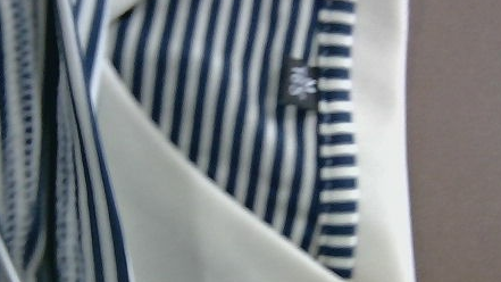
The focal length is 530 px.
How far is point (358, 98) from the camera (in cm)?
15.9
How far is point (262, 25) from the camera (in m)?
0.155
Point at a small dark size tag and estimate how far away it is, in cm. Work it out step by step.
Pixel: (297, 90)
Edges: (298, 59), (298, 106)
Apparent size = 106 - 59 = 47 px
True size: about 1.4 cm
Depth = focal length * true size / apparent size = 530 * 1.4 / 47 = 15.8 cm
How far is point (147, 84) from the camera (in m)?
0.146
